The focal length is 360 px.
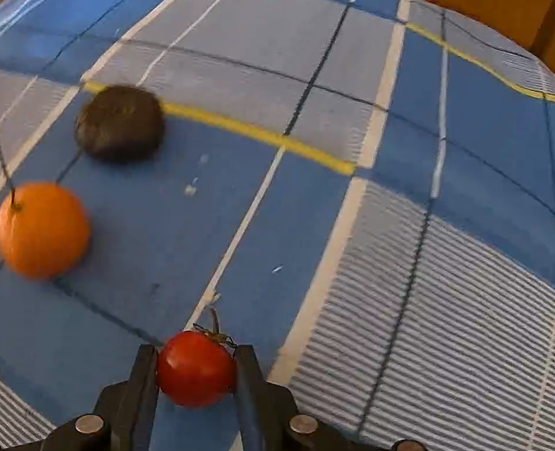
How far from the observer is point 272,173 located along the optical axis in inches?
6.46

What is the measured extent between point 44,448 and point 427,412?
5.21 inches

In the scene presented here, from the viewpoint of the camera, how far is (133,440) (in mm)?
65

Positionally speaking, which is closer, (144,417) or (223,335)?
(144,417)

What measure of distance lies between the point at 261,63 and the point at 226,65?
0.82 inches

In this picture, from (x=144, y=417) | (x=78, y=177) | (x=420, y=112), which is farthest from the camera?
(x=420, y=112)

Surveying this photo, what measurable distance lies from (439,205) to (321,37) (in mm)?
132

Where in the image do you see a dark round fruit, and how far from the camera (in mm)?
(119, 130), 148 mm

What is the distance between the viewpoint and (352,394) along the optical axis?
123 mm

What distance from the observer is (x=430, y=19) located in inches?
9.52

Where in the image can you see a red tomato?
[195,369]

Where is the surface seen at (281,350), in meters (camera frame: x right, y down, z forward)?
(0.003, 0.046, 0.129)

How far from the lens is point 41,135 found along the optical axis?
16.7 cm

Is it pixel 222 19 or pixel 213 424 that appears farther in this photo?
pixel 222 19

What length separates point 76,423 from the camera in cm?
6.4

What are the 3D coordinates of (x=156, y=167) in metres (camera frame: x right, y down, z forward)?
(-0.056, -0.028, 0.162)

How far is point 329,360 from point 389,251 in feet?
0.174

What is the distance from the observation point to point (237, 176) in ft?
0.533

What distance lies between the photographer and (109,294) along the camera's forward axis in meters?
0.132
